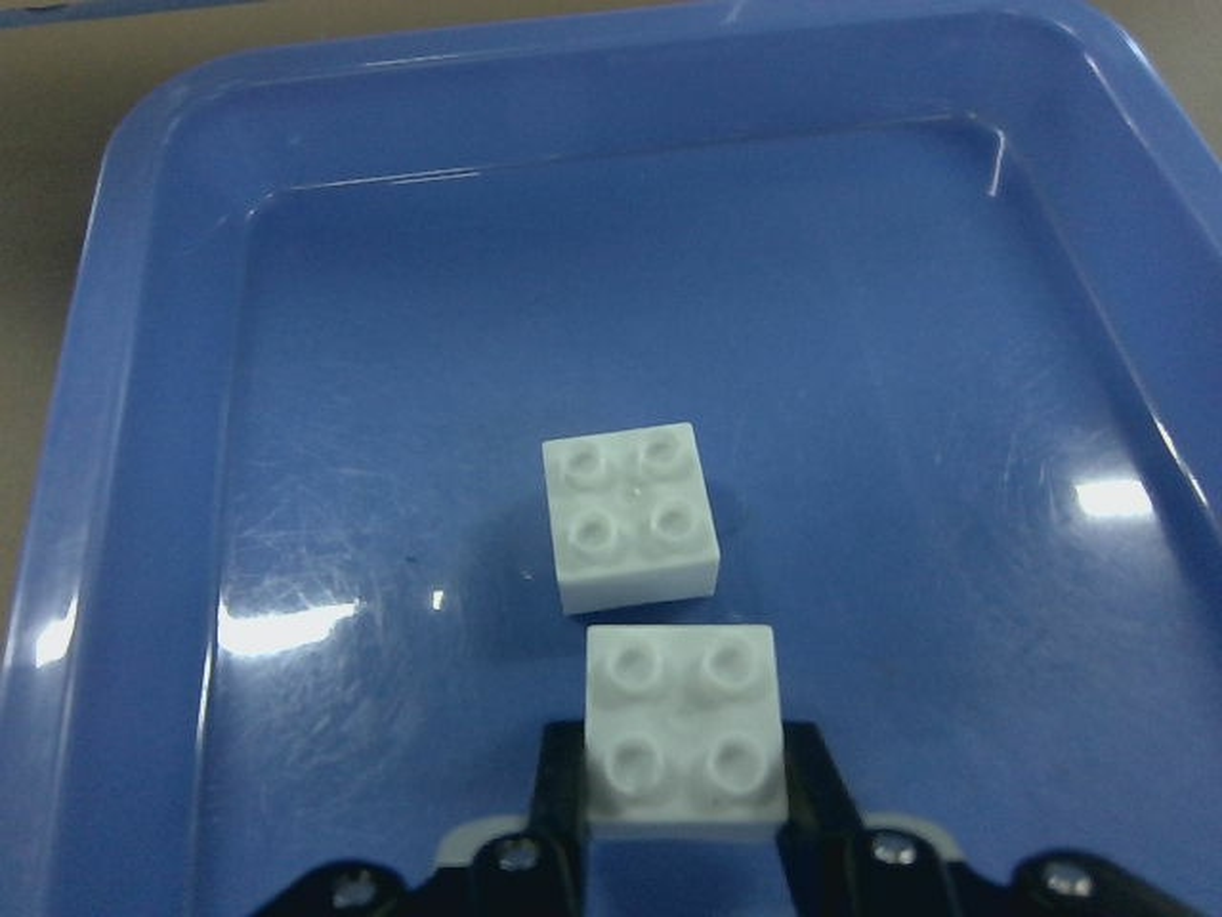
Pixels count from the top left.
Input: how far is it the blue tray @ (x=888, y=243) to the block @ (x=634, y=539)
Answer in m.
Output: Roughly 0.120m in a straight line.
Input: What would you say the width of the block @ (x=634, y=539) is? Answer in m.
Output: Around 0.031m, I'd say.
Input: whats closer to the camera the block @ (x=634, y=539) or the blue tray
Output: The block is nearer.
